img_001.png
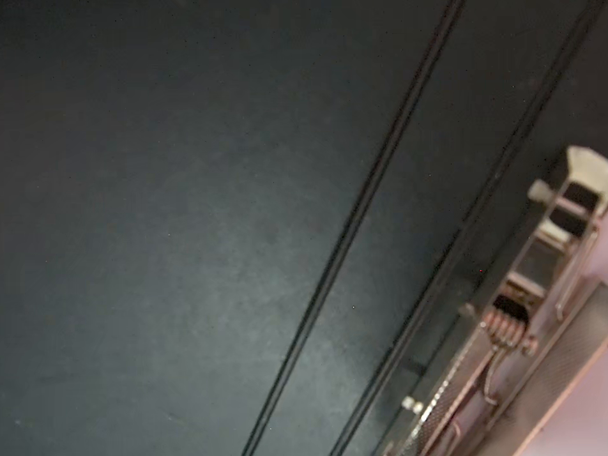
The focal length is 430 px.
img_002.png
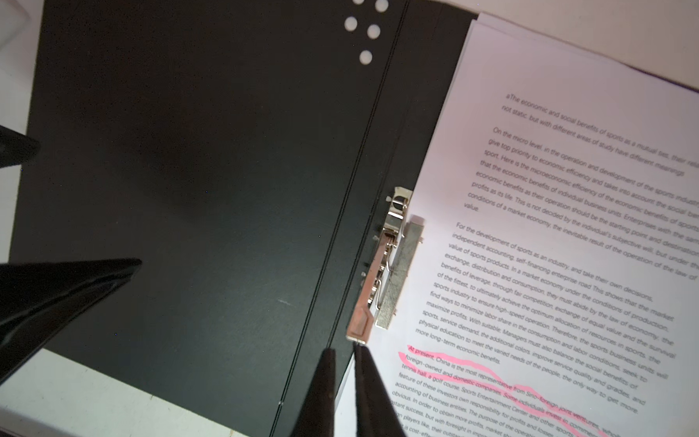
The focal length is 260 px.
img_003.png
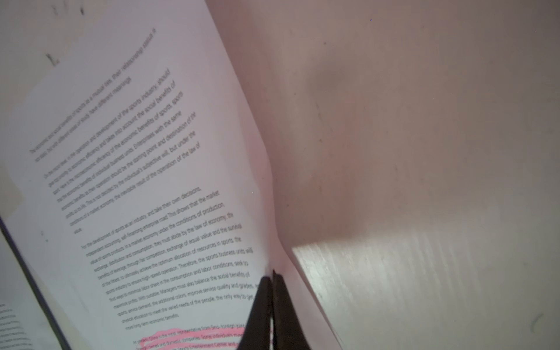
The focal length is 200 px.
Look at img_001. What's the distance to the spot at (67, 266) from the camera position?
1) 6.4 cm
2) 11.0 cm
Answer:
2
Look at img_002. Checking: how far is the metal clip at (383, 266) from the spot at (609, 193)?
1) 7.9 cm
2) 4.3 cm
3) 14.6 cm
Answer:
3
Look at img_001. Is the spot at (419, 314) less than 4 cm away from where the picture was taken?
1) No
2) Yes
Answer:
1
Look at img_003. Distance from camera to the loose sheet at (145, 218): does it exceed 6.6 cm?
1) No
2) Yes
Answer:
2
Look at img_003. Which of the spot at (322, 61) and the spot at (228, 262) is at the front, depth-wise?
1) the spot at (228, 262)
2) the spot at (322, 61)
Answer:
2
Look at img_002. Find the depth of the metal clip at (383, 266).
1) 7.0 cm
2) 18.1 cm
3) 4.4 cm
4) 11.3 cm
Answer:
2
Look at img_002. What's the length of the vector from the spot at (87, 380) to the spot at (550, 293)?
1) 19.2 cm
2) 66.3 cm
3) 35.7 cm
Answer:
3
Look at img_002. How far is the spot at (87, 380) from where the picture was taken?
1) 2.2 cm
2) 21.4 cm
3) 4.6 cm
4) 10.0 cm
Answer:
2
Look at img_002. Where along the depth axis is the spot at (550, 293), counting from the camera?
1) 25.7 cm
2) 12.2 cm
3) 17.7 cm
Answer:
3
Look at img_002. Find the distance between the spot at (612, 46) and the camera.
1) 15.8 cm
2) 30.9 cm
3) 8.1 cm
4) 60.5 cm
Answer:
1
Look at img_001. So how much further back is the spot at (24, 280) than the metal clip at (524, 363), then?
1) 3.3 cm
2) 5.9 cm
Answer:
1
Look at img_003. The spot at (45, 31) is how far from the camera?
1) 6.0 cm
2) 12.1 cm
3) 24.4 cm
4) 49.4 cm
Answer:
2
